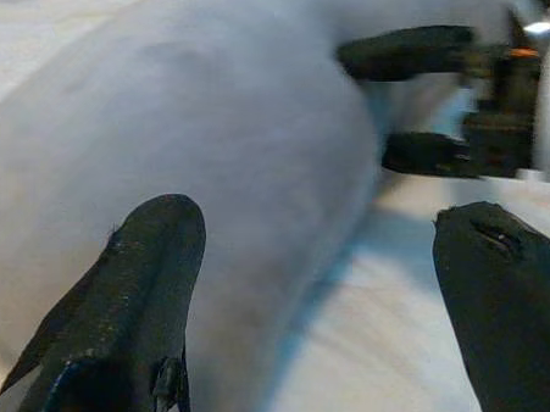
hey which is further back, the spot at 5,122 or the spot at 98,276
The spot at 5,122.
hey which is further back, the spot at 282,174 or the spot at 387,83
The spot at 387,83.
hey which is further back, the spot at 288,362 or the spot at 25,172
The spot at 288,362.
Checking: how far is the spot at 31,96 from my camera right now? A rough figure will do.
233 mm.
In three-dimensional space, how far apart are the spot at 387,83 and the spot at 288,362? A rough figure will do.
162 mm.
